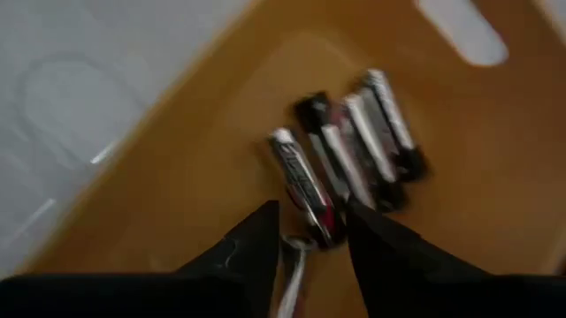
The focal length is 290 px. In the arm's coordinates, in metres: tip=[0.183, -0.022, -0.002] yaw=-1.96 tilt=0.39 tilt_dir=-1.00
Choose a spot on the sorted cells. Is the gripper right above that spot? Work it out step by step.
Sorted cells: at (348, 163)
Going straight down, the gripper lands at: (313, 209)
Gap right in the picture ~ 0.012 m
Gap up in the picture ~ 0.018 m
Picture right, in the arm's axes = (cos(yaw), sin(yaw)) = (cos(-1.96), sin(-1.96)) = (-0.379, -0.925)
Picture up, in the arm's axes = (-sin(yaw), cos(yaw)) = (0.925, -0.379)
Move = gap right * picture right + gap up * picture up = 0.012 * (-0.379, -0.925) + 0.018 * (0.925, -0.379) = (0.012, -0.018) m
New position = tip + move = (0.183, -0.022) + (0.012, -0.018) = (0.195, -0.040) m
Length of the move = sqrt(0.012**2 + (-0.018)**2) = 0.022 m
Lined up (within 0.02 m)? 0.022 >= 0.02, so no
